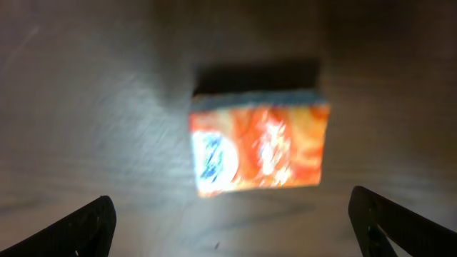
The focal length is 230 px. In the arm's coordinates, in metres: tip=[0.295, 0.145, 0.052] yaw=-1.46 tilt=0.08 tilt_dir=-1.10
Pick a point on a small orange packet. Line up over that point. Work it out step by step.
Small orange packet: pixel (258, 129)
Where the gripper would land: (221, 165)
Error right in the picture ≈ 0.018 m
Error up in the picture ≈ 0.021 m
Picture right, in the arm's axes = (cos(yaw), sin(yaw)) = (cos(-1.46), sin(-1.46)) = (0.111, -0.994)
Picture up, in the arm's axes = (-sin(yaw), cos(yaw)) = (0.994, 0.111)
Move = error right × picture right + error up × picture up = 0.018 × (0.111, -0.994) + 0.021 × (0.994, 0.111) = (0.023, -0.016) m
Goal = tip + move = (0.295, 0.145) + (0.023, -0.016) = (0.318, 0.129) m
Length of the move = √(0.023² + (-0.016)²) = 0.028 m
Lined up before the move (within 0.02 m)? 0.028 ≥ 0.02, so no
